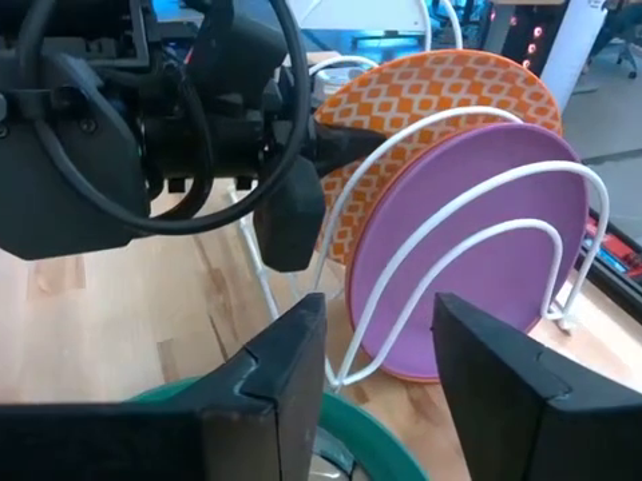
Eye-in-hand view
the orange plate at (430, 82) depth along approach from fingertips: 0.18 meters
side offset from the jaws to the purple plate at (495, 275): 0.09 meters to the right
horizontal and vertical TCP correction for the orange plate at (430, 82): 0.04 meters to the right, then 0.05 meters up
gripper advance to level with the purple plate at (495, 275): 0.19 meters
